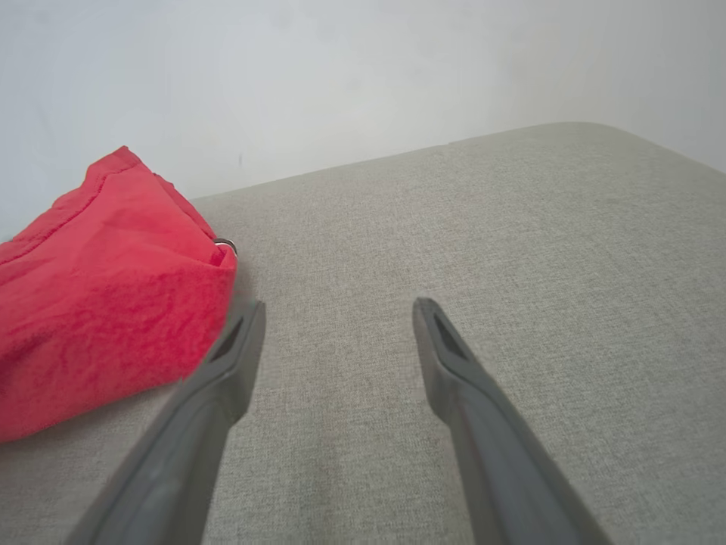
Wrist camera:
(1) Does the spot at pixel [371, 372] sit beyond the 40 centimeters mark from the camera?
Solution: Nope.
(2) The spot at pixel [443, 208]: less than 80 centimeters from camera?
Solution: Yep.
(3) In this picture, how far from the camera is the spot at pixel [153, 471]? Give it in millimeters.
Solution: 58 millimeters.
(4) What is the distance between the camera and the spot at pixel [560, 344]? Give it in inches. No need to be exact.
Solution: 7 inches.
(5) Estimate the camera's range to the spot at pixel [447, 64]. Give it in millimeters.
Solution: 572 millimeters.
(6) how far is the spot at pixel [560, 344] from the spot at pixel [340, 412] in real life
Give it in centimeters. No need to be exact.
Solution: 12 centimeters.
